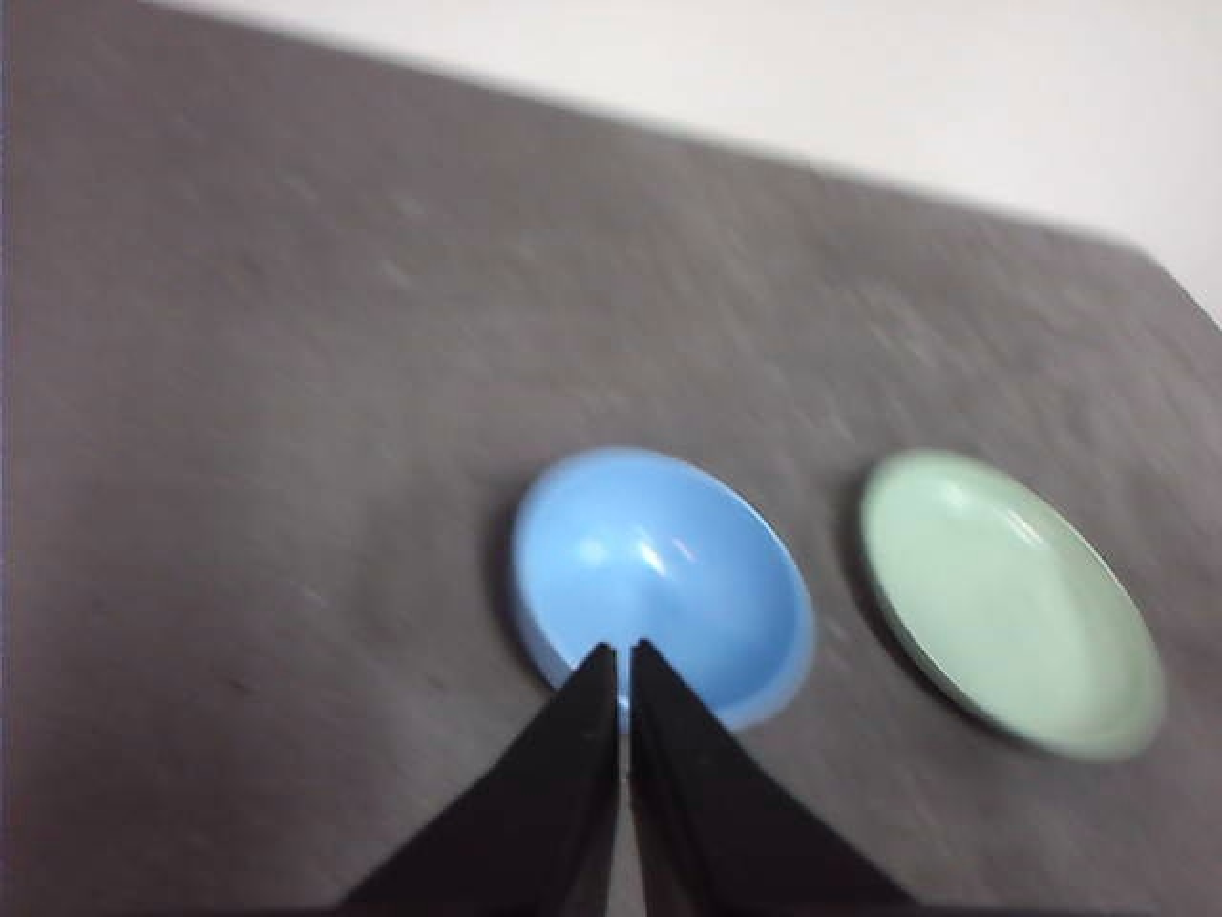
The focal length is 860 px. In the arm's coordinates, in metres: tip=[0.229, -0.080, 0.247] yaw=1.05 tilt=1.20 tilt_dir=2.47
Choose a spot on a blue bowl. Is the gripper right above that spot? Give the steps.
Blue bowl: pixel (634, 545)
Going straight down, the gripper lands: below the picture
Offset right in the picture ≈ 0.080 m
Offset up in the picture ≈ 0.206 m
Picture right, in the arm's axes = (cos(yaw), sin(yaw)) = (cos(1.05), sin(1.05)) = (0.498, 0.867)
Picture up, in the arm's axes = (-sin(yaw), cos(yaw)) = (-0.867, 0.498)
Move = offset right × picture right + offset up × picture up = 0.080 × (0.498, 0.867) + 0.206 × (-0.867, 0.498) = (-0.139, 0.172) m
New position = tip + move = (0.229, -0.080) + (-0.139, 0.172) = (0.090, 0.092) m
Distance to move = √((-0.139)² + 0.172²) = 0.221 m
Lined up (within 0.02 m)? 0.221 ≥ 0.02, so no
